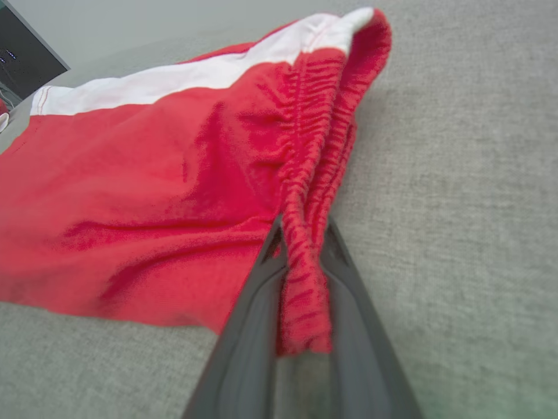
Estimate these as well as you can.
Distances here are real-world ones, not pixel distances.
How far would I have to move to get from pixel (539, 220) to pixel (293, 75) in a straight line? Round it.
Approx. 0.09 m

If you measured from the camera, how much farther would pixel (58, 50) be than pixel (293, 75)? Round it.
Approx. 0.78 m

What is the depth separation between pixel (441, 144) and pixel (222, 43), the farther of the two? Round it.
Approx. 0.16 m

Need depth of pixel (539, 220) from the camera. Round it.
Approx. 0.07 m

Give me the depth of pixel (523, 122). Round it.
Approx. 0.09 m

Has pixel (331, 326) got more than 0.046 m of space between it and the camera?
Yep

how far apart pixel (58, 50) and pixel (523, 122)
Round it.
Approx. 1.17 m

